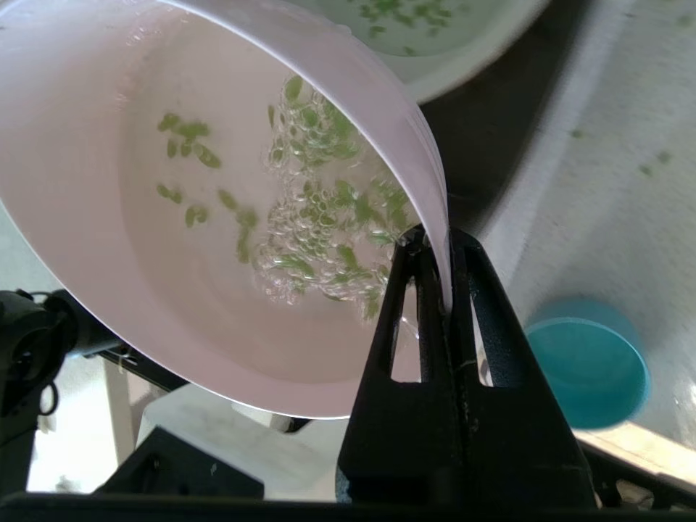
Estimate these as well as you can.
camera distance difference the point at (548, 237) vs the point at (119, 117) - 24.7 cm.
which farther the point at (661, 117) vs the point at (598, 394) - The point at (598, 394).
lens-to-point at (541, 318) distance - 40.5 cm.
camera proximity the point at (620, 164) vs the point at (143, 28) - The point at (143, 28).
